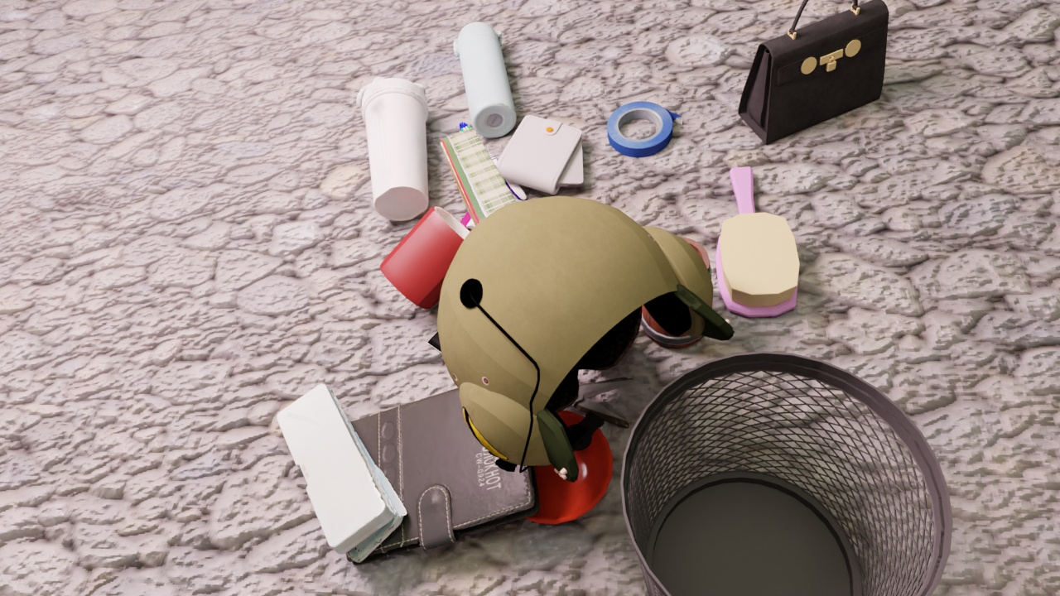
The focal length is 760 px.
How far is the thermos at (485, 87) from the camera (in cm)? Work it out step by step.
Opposite edges: (472, 22), (497, 137)
Physical size across the view ≈ 17.5 cm
Apparent size = sqrt((497 - 472)^2 + (137 - 22)^2) = 118 px
Distance = focal length * physical size / apparent size = 760 * 17.5 / 118 = 112.7 cm
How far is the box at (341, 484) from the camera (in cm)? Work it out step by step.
Opposite edges: (290, 403), (379, 546)
Physical size across the view ≈ 17.4 cm
Apparent size = sqrt((379 - 290)^2 + (546 - 403)^2) = 168 px
Distance = focal length * physical size / apparent size = 760 * 17.4 / 168 = 78.7 cm
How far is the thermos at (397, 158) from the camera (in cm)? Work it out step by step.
Opposite edges: (387, 77), (410, 219)
Physical size across the view ≈ 20.0 cm
Apparent size = sqrt((410 - 387)^2 + (219 - 77)^2) = 144 px
Distance = focal length * physical size / apparent size = 760 * 20.0 / 144 = 105.6 cm
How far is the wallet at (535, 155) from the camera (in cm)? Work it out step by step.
Opposite edges: (497, 158), (582, 158)
Physical size across the view ≈ 11.4 cm
Apparent size = 582 - 497 = 85 px
Distance = focal length * physical size / apparent size = 760 * 11.4 / 85 = 101.9 cm
